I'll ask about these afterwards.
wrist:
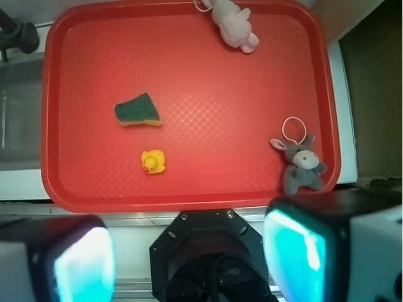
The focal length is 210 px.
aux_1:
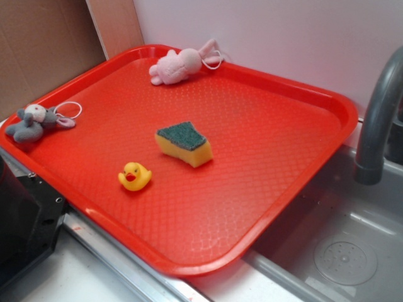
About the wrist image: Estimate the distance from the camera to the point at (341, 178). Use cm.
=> 30.2
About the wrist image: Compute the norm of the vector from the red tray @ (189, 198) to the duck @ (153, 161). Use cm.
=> 6.9
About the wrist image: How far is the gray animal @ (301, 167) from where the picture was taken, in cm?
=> 25.7
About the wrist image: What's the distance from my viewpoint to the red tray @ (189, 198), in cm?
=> 28.3
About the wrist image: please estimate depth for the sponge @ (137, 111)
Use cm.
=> 28.3
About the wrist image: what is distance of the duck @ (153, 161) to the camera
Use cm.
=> 27.7
